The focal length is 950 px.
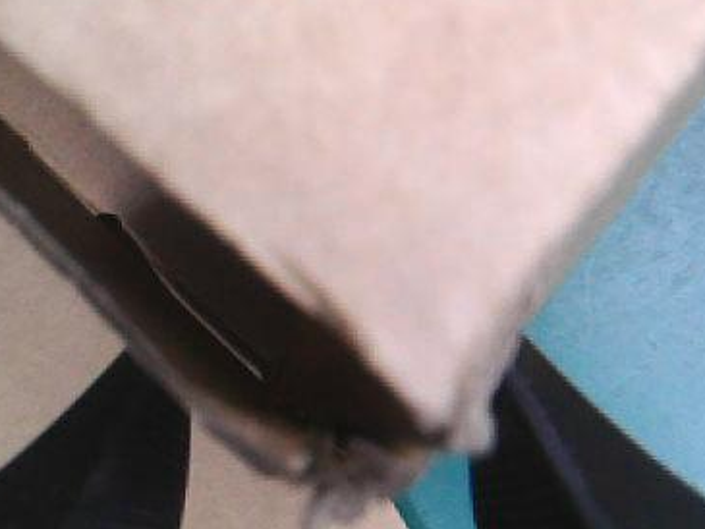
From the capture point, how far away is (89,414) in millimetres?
97

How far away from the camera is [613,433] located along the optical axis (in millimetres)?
96

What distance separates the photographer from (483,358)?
11.3 centimetres

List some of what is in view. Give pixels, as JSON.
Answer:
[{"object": "box", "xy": [317, 16]}]

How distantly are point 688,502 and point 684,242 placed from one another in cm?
17.6

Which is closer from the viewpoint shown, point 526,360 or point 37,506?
point 37,506

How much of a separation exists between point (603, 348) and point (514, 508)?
0.154 metres

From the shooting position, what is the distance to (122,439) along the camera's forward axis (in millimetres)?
92

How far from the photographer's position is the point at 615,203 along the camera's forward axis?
251 millimetres

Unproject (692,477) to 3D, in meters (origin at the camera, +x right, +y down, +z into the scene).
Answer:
(0.082, 0.051, 0.245)

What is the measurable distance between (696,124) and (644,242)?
0.034 m

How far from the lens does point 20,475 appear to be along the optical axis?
8.6cm

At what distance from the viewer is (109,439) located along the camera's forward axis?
0.092 meters

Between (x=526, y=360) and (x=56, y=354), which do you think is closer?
(x=526, y=360)

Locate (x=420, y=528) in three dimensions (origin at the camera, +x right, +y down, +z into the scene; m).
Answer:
(0.017, 0.066, 0.254)

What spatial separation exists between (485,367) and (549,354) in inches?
5.68

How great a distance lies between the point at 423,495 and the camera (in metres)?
0.254

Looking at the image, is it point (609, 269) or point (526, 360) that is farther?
point (609, 269)
